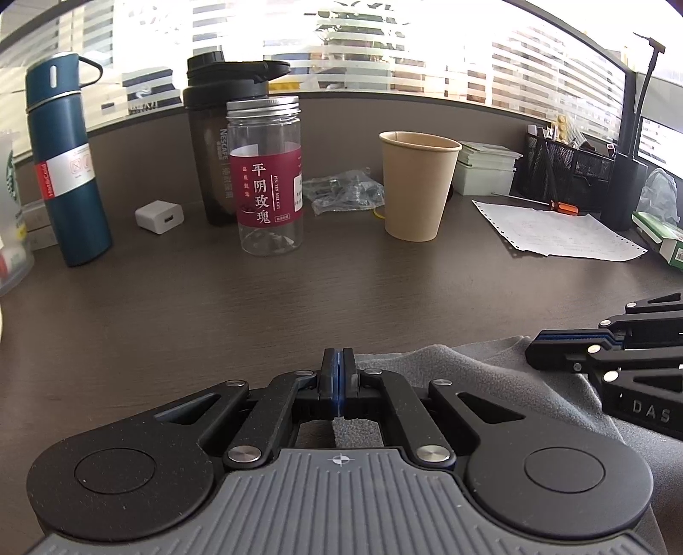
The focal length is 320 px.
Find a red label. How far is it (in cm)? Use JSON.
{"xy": [267, 179], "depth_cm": 23.5}
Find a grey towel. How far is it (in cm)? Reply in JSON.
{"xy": [491, 380], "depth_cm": 15.0}
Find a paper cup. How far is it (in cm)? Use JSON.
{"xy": [416, 184], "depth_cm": 26.3}
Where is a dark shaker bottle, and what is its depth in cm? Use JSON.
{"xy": [218, 128], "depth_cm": 26.2}
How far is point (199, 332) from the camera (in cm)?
19.6
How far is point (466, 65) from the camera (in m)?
0.366
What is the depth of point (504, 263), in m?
0.272
